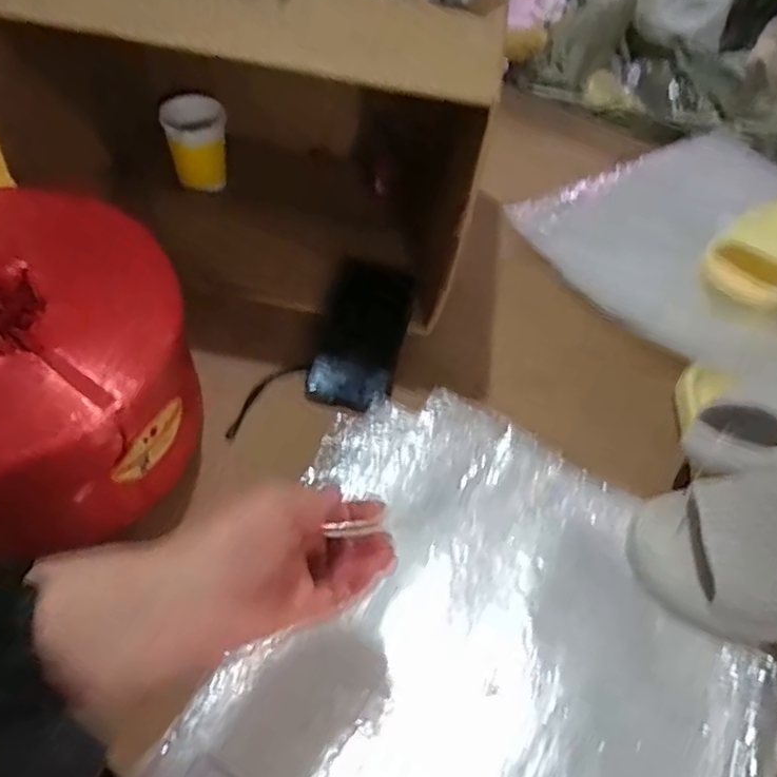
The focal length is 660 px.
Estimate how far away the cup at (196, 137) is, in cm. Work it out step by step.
Edge pixels: (192, 93), (192, 190)
True size ≈ 10.6 cm
Apparent size = 190 − 93 = 97 px
Depth = focal length × true size ÷ apparent size = 660 × 10.6 ÷ 97 = 72.1 cm
